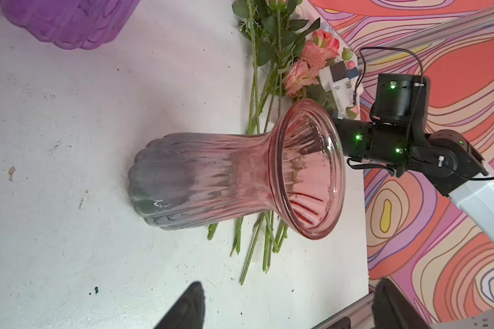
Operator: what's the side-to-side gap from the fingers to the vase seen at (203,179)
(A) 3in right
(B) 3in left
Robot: B
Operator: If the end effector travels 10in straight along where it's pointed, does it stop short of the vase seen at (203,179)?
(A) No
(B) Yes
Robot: A
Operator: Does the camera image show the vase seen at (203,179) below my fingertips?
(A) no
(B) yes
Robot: A
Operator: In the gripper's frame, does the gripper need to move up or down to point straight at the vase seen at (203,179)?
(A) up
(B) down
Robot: B
